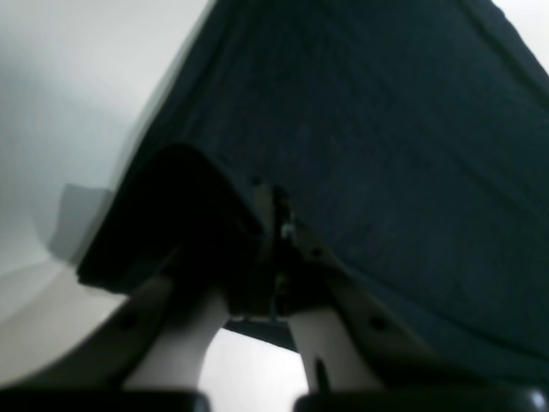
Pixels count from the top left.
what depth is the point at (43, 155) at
12.9 centimetres
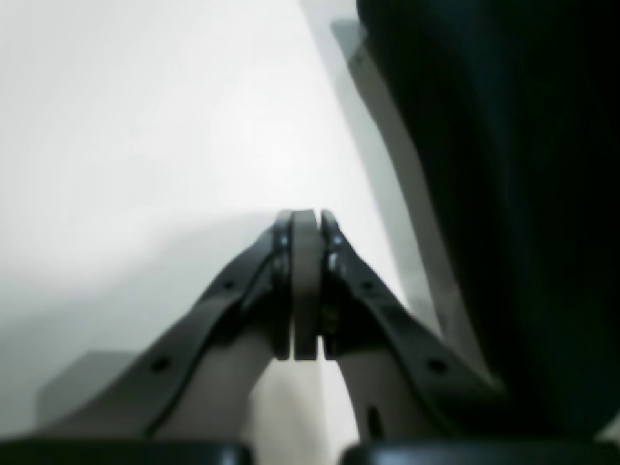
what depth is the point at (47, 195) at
11.3 centimetres
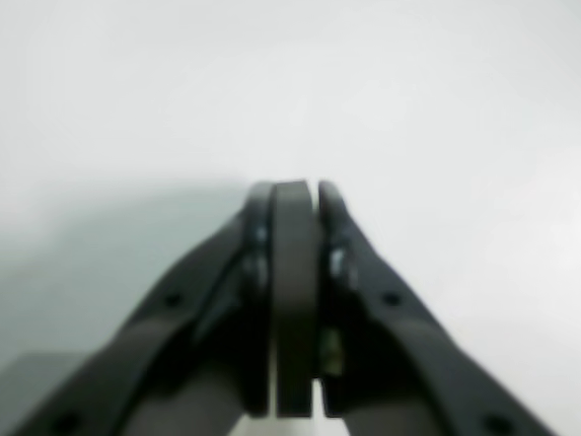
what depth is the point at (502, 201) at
14.3 centimetres
